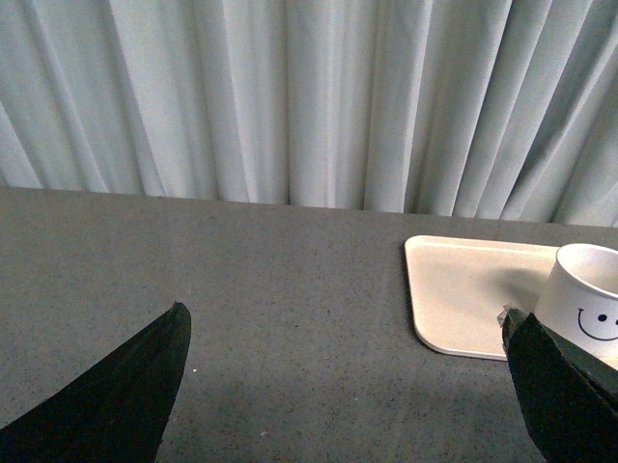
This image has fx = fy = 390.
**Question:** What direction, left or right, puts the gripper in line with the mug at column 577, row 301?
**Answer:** Right

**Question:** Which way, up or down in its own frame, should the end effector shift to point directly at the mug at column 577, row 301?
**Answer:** Down

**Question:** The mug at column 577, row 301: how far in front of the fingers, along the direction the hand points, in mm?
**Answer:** 195 millimeters

